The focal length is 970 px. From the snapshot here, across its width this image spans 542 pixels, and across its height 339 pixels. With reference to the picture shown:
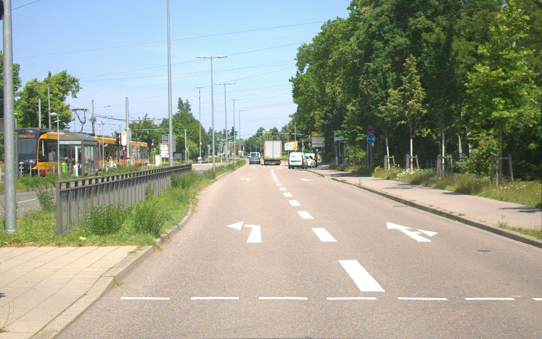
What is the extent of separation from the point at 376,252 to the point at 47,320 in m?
7.34

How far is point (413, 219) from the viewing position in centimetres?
2240

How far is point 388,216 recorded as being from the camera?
77.3ft

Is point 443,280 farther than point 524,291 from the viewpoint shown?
Yes

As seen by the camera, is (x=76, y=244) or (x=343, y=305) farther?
(x=76, y=244)

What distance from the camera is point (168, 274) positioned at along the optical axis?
12.0 m

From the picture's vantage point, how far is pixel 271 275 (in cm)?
1192

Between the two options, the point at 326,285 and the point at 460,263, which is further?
the point at 460,263

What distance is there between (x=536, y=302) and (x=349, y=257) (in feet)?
14.4

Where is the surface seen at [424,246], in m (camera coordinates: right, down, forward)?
(2.51, 1.30, 15.68)

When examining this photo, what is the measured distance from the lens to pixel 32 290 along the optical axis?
10026 millimetres

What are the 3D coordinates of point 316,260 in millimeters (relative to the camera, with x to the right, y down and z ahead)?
(663, 1309, 13548)

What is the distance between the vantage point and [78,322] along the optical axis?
842cm

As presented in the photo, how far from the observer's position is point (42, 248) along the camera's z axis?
14.4m

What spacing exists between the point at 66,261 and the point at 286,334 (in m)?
5.28

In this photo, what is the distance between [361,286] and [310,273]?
133cm

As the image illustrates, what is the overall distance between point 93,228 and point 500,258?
6.97 m

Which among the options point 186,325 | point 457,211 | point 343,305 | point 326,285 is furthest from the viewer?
point 457,211

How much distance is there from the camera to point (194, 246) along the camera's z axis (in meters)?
15.7

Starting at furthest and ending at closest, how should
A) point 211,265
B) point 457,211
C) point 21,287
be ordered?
point 457,211
point 211,265
point 21,287

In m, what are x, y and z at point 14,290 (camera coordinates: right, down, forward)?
(-2.64, 1.28, 10.05)

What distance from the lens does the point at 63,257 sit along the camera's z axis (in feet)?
42.9

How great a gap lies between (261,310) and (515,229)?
32.1 ft
